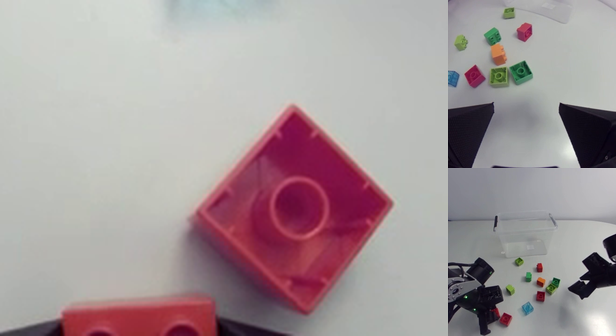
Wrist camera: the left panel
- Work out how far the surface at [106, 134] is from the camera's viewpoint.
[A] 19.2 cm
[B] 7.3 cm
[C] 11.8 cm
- C
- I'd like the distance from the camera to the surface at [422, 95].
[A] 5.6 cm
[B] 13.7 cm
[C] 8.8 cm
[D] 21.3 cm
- B
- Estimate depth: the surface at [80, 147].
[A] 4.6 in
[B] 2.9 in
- A
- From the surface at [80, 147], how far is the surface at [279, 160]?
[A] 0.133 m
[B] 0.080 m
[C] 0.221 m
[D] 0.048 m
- D
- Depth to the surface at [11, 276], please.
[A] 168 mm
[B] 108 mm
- B
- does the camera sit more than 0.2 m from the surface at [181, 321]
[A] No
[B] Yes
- A
